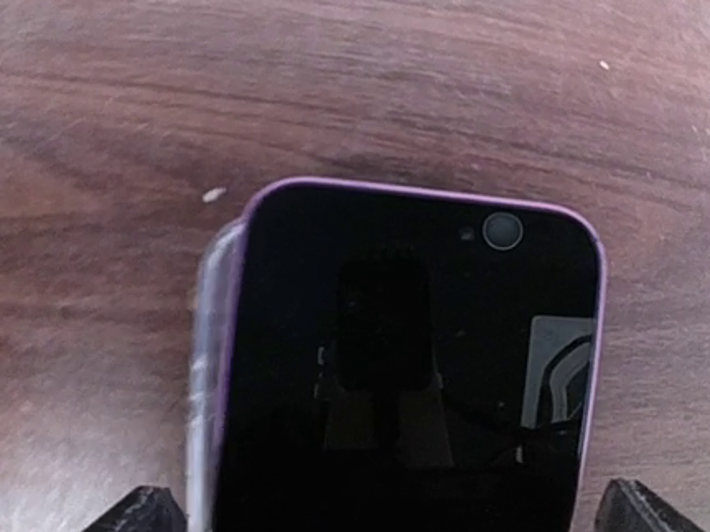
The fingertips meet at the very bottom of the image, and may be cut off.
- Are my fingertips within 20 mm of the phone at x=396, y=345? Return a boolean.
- False
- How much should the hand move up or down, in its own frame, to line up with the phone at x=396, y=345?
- 26 mm up
